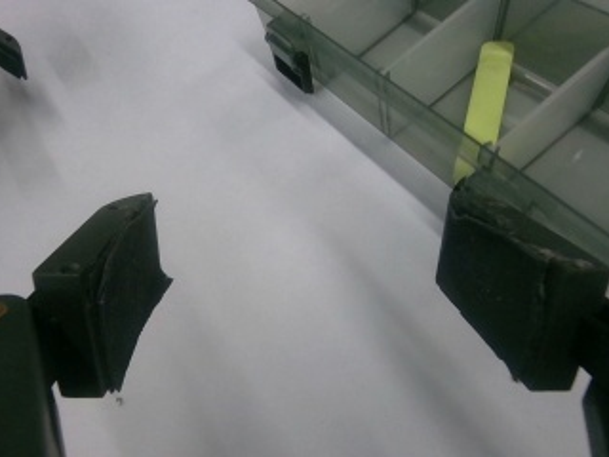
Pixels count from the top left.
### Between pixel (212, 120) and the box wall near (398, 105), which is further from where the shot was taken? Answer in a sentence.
Pixel (212, 120) is further away.

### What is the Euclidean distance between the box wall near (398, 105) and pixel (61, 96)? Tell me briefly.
About 8.9 in apart.

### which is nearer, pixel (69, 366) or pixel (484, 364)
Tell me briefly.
Closer: pixel (69, 366)

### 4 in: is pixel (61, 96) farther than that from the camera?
Yep

